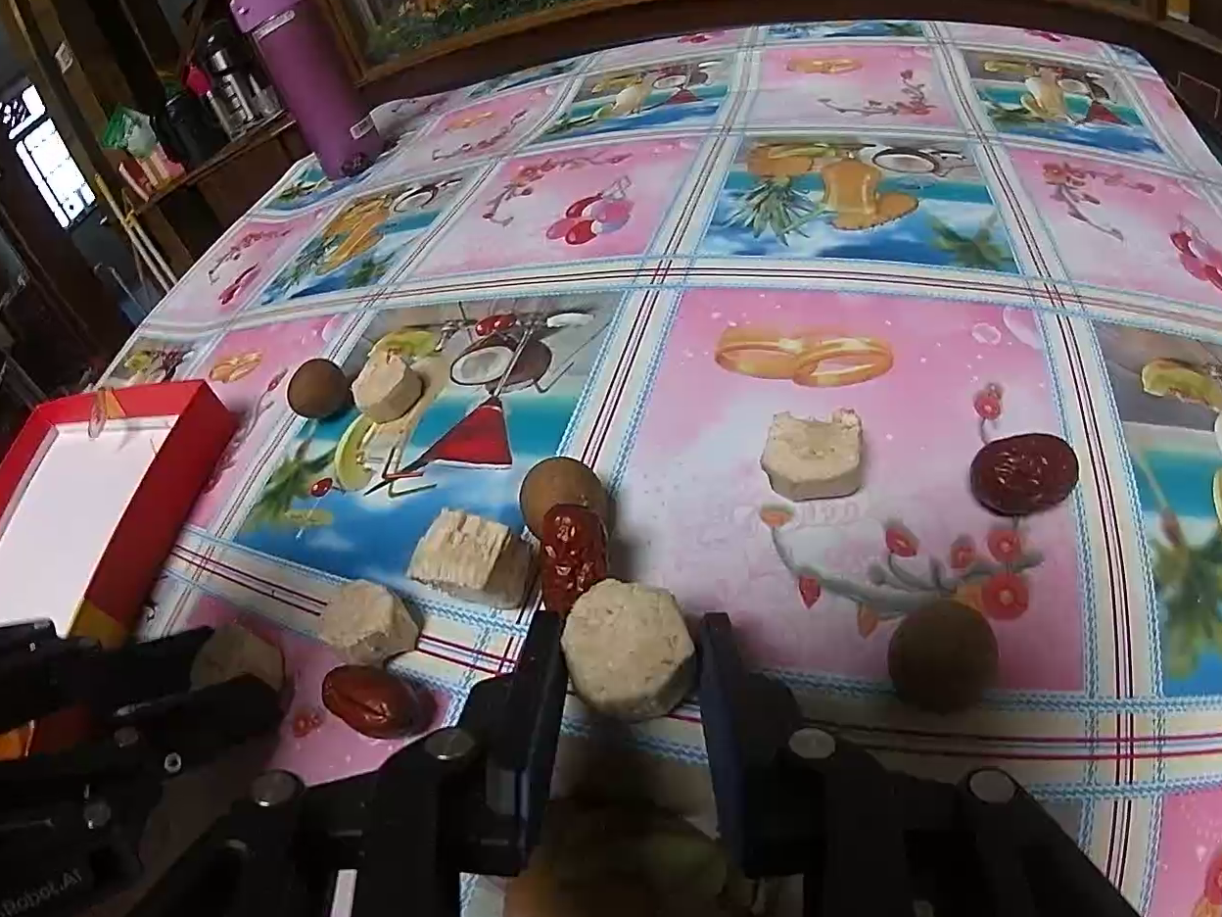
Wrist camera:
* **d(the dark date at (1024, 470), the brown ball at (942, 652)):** 0.05 m
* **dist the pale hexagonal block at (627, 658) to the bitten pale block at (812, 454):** 0.06 m
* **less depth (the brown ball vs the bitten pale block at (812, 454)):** the brown ball
